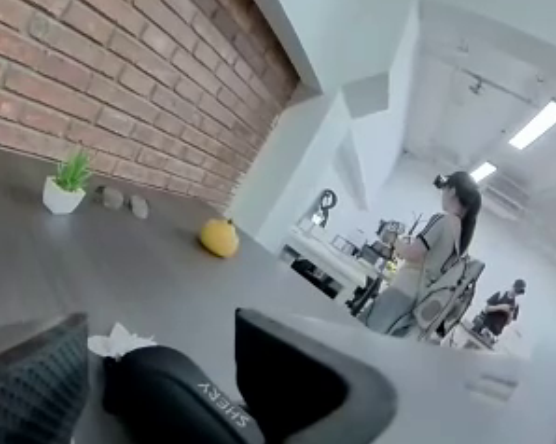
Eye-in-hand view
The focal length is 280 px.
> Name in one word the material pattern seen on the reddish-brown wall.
Brick
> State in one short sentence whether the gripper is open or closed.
The gripper is open.
> How far does the spot at <193, 409> sit from the surface at <178, 183>? No need to be exact.
Roughly 84 cm
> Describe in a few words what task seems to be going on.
Possibly picking up crumpled white tissue
